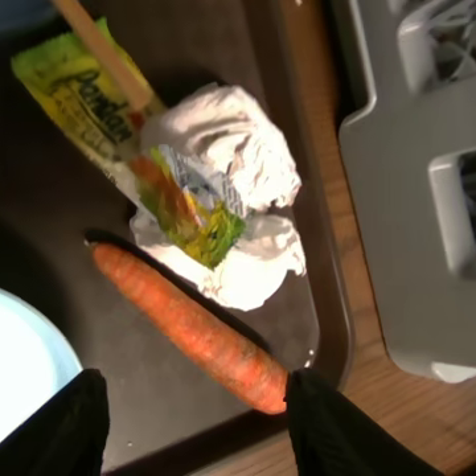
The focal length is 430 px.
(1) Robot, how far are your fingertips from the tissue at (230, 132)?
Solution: 12.9 cm
